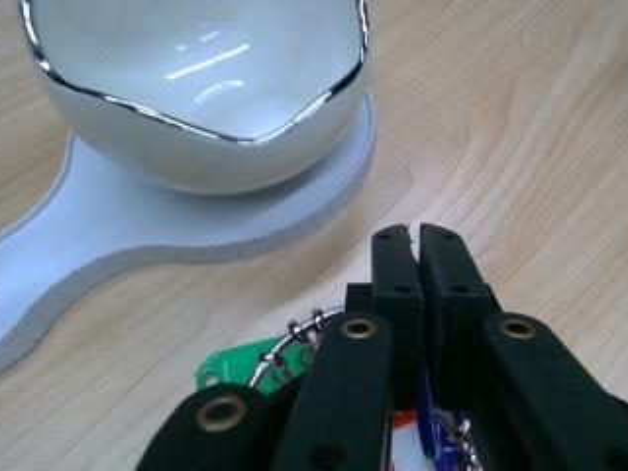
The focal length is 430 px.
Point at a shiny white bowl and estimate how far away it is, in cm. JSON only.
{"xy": [207, 89], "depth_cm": 23.3}
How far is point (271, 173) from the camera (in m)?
0.174
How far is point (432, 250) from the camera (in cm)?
9.7
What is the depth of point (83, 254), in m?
0.194
